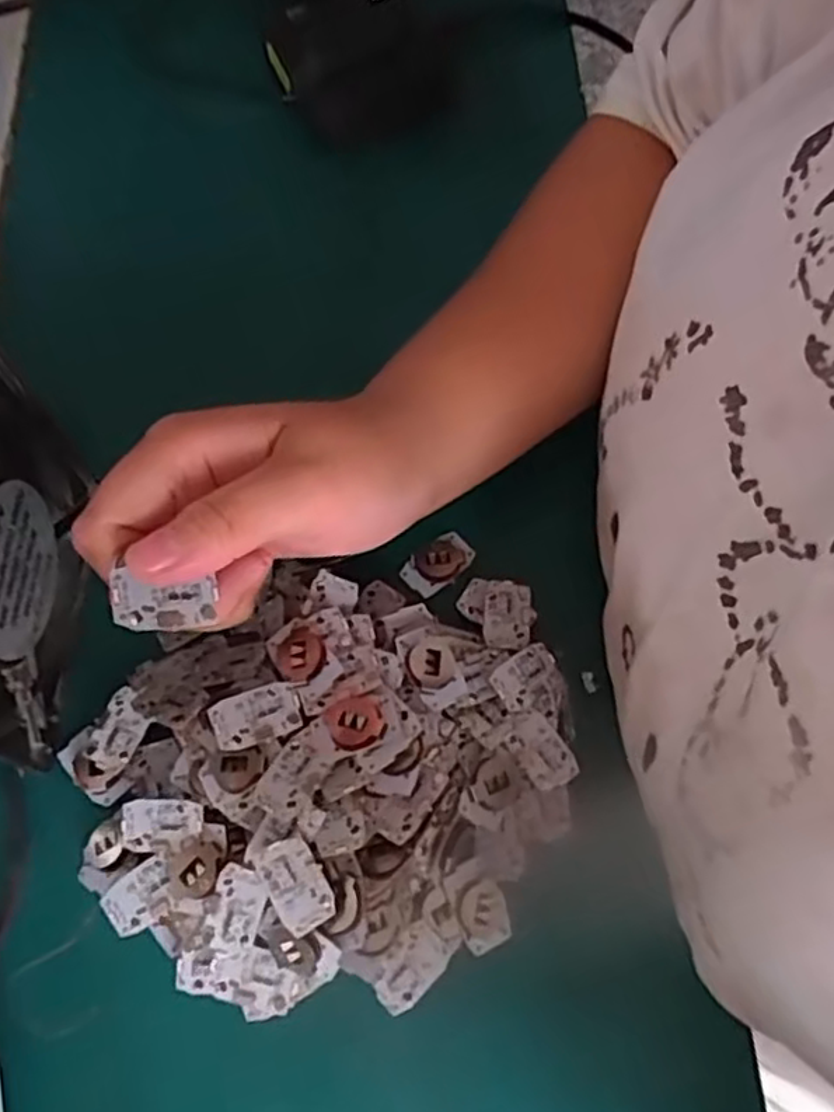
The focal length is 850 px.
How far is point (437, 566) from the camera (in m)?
0.346
